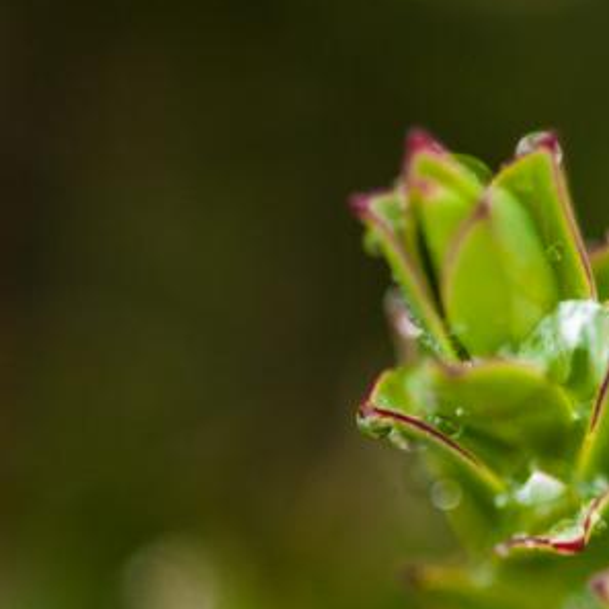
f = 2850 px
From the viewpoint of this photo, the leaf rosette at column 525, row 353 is eight centimetres away.
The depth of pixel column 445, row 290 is eight centimetres.
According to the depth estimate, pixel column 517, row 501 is eight centimetres from the camera.
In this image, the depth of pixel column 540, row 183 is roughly eight centimetres.
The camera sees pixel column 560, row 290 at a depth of eight centimetres.
